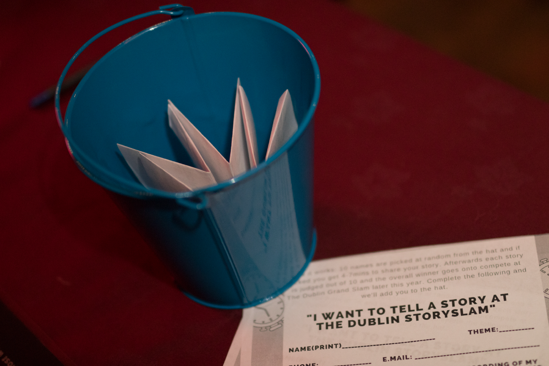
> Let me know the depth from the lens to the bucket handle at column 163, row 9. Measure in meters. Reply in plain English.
Relative to the camera, the bucket handle at column 163, row 9 sits at a depth of 0.307m.
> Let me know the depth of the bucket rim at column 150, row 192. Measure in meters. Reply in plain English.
Relative to the camera, the bucket rim at column 150, row 192 sits at a depth of 0.247m.
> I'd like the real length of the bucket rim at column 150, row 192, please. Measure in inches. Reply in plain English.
Judging from the image, the bucket rim at column 150, row 192 is about 4.3in long.
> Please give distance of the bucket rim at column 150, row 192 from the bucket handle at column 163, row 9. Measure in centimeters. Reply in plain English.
The vector from the bucket rim at column 150, row 192 to the bucket handle at column 163, row 9 has a length of 10.9cm.
